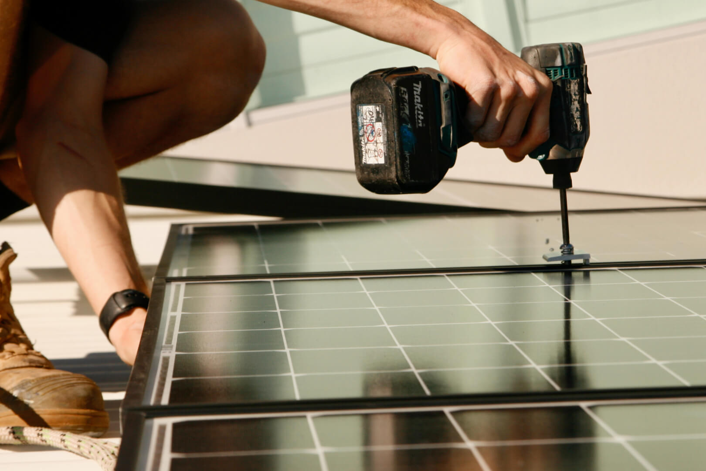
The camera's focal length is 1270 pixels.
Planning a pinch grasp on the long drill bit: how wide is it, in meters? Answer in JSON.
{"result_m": 0.01}
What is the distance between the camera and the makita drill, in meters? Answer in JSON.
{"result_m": 1.23}
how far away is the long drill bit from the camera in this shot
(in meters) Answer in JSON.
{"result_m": 1.41}
